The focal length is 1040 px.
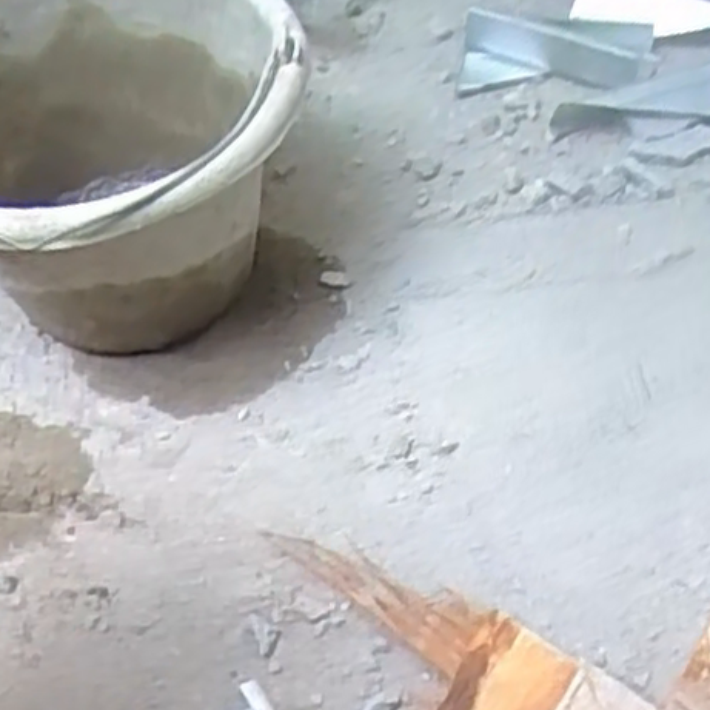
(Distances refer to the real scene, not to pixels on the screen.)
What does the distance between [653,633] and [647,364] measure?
0.18 metres

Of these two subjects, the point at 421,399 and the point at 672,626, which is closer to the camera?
the point at 672,626

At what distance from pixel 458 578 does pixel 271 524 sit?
112mm

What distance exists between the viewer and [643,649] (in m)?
0.53

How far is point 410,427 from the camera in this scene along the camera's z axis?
631 millimetres

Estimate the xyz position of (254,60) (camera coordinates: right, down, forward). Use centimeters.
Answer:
(-6.2, -18.2, 65.5)

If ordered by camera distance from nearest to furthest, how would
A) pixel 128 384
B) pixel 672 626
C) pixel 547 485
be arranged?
pixel 672 626
pixel 547 485
pixel 128 384

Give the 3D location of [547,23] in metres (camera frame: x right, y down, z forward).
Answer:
(0.152, -0.261, 0.832)

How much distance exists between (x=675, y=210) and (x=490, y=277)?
141 millimetres

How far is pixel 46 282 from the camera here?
0.60m

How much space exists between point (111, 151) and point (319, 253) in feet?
0.51

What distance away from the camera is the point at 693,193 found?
0.73 metres

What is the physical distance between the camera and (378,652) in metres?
0.54

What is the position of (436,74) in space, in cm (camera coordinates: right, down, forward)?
(6.5, -22.4, 84.2)

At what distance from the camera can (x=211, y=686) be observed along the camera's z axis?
0.53m

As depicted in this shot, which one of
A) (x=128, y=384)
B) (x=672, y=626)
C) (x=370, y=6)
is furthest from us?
(x=370, y=6)

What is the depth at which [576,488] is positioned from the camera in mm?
596

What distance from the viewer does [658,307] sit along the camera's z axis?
2.209 feet

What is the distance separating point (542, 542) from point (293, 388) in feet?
0.61

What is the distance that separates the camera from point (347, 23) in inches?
35.71

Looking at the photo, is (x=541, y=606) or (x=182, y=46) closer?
(x=541, y=606)

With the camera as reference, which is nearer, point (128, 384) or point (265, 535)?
point (265, 535)

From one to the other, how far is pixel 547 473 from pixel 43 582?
0.29 m
